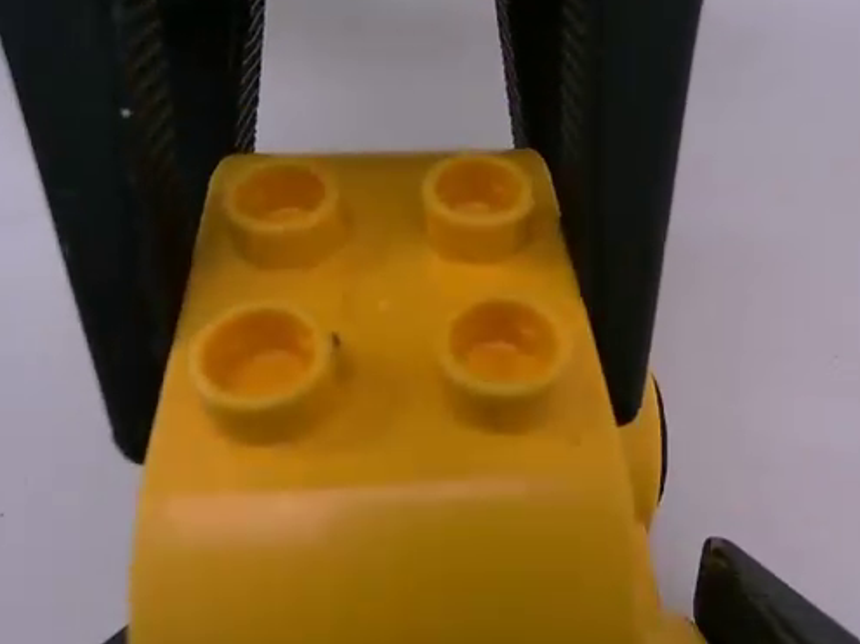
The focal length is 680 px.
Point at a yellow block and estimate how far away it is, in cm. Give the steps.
Location: (386, 519)
Endpoints: (150, 446), (621, 446)
Span in pixels = 621 - 150 = 471 px
Actual span ≈ 3.2 cm
Depth = focal length * actual span / span in pixels = 680 * 3.2 / 471 = 4.6 cm
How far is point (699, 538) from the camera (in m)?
0.119
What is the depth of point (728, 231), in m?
0.173
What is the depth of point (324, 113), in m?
0.198
